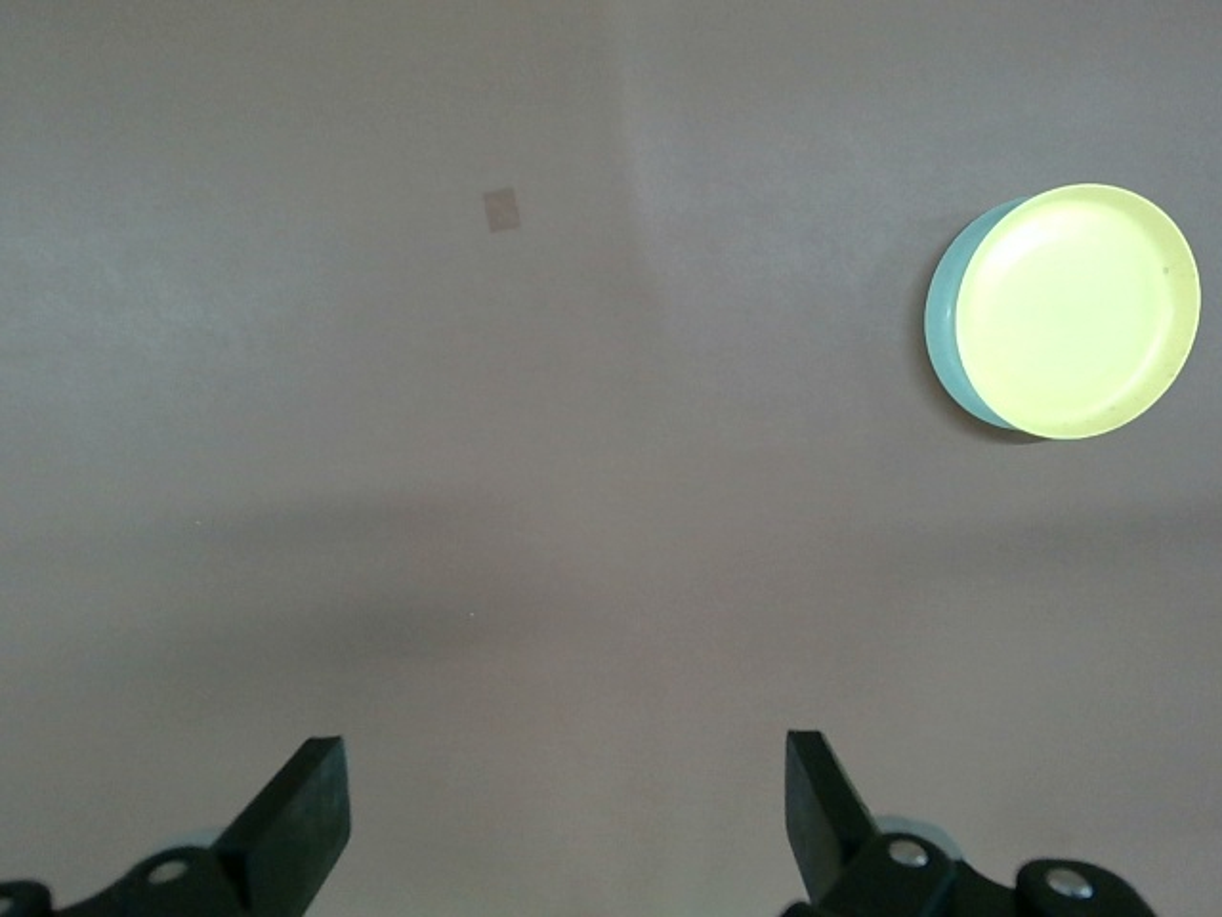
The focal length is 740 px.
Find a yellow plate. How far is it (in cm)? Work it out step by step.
Location: (1079, 295)
Edge pixels: (994, 227), (1162, 394)
Span in pixels = √((1162 − 994)² + (394 − 227)²) = 237 px
True span ≈ 18.5 cm
Distance from the camera = focal length × true span / span in pixels = 740 × 18.5 / 237 = 57.8 cm
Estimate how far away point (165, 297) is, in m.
0.56
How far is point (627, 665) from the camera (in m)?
0.61
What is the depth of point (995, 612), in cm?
61.3
